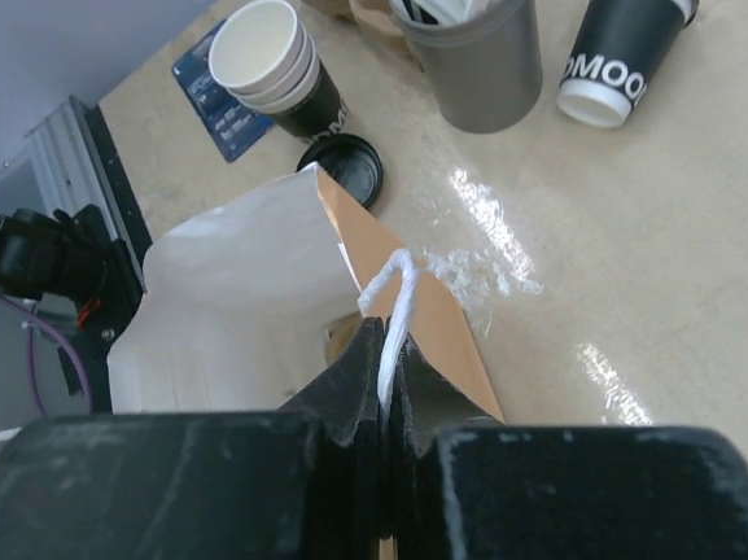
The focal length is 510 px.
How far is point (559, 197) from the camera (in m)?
0.463
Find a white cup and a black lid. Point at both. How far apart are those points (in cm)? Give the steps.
White cup: at (257, 44), depth: about 44.8 cm
Black lid: at (346, 156), depth: about 53.6 cm
Difference in the image plane: about 10.8 cm
Depth difference = 53.6 - 44.8 = 8.8 cm
Straight-line distance = sqrt(difference in the image plane^2 + depth difference^2) = sqrt(10.8^2 + 8.8^2) = 13.9 cm
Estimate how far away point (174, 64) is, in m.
0.682
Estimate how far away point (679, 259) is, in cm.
41.5
